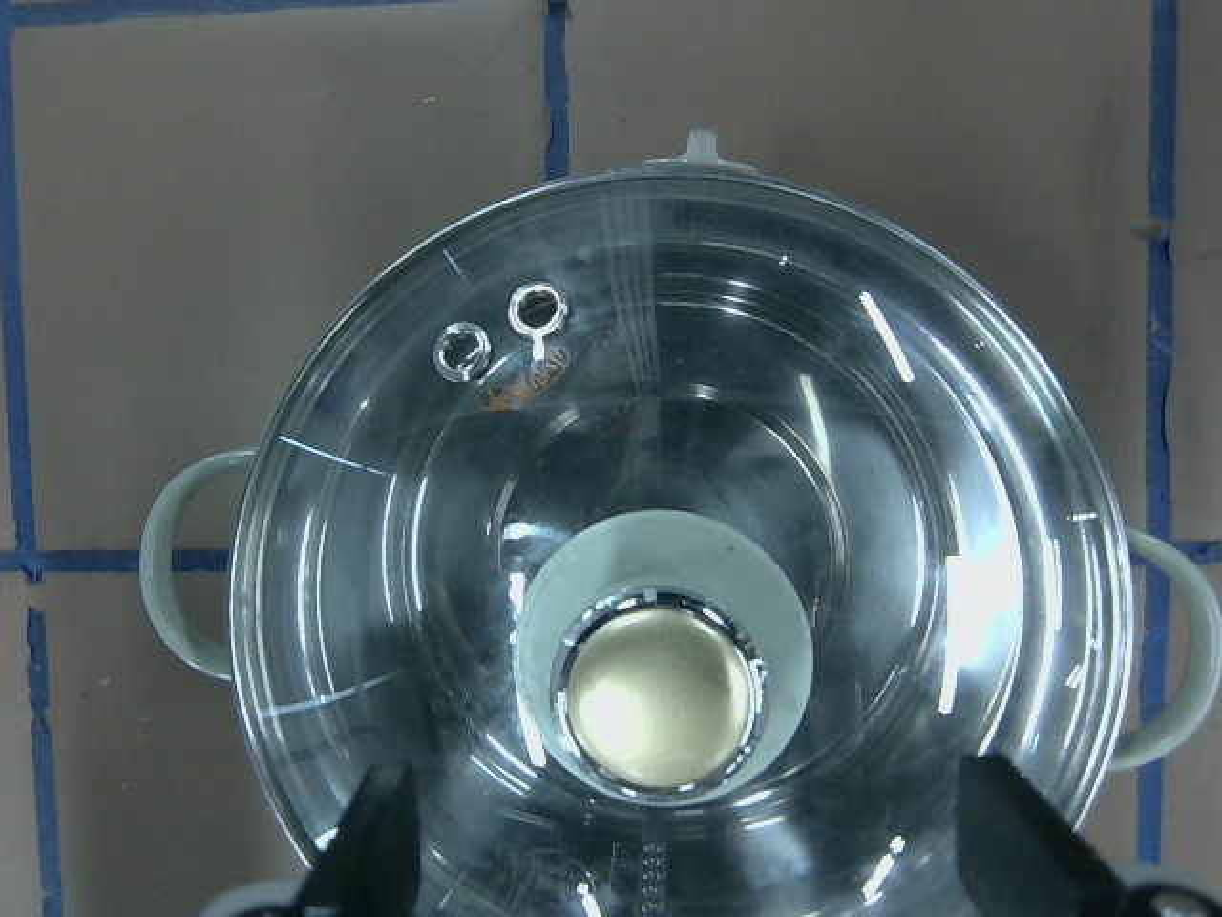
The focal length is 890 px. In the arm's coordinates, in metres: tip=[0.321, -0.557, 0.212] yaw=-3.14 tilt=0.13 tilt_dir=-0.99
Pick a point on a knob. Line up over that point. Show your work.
Knob: pixel (665, 703)
Going straight down, the gripper lands at: (680, 745)
Offset right in the picture ≈ -0.003 m
Offset up in the picture ≈ 0.008 m
Picture right, in the arm's axes = (cos(yaw), sin(yaw)) = (cos(-3.14), sin(-3.14)) = (-1.000, -0.002)
Picture up, in the arm's axes = (-sin(yaw), cos(yaw)) = (0.002, -1.000)
Move = offset right × picture right + offset up × picture up = -0.003 × (-1.000, -0.002) + 0.008 × (0.002, -1.000) = (0.003, -0.008) m
New position = tip + move = (0.321, -0.557) + (0.003, -0.008) = (0.324, -0.565) m
Length of the move = √(0.003² + (-0.008)²) = 0.009 m
Lined up before moving (within 0.02 m)? 0.009 < 0.02, so yes
